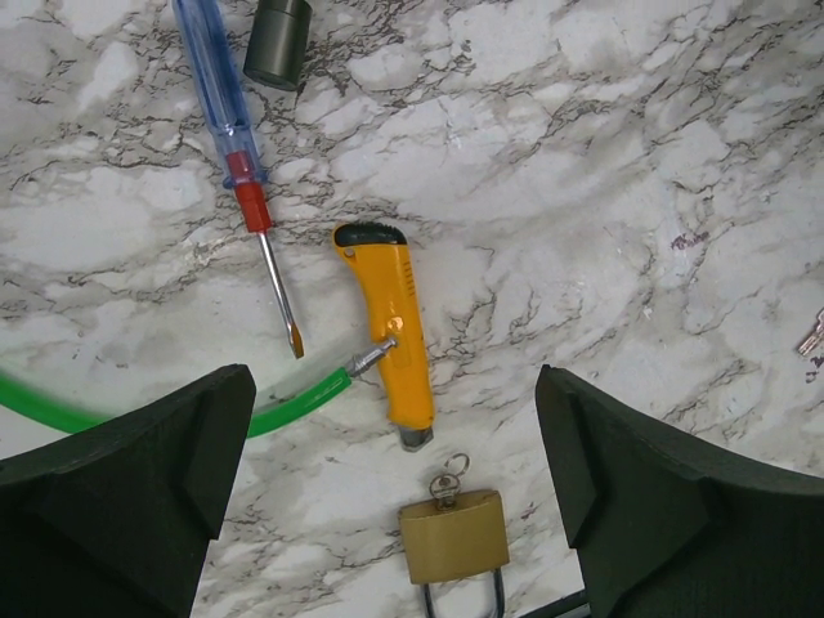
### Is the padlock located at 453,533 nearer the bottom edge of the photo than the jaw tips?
yes

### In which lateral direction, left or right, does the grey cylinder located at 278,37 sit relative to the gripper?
left

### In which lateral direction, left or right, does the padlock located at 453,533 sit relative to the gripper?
right

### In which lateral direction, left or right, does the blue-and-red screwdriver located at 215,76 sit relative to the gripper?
left

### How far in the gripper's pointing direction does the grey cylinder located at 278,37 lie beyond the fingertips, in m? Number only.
0.178

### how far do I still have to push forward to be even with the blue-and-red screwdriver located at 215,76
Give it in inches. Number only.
6.8

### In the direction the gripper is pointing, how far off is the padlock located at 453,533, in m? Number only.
0.016

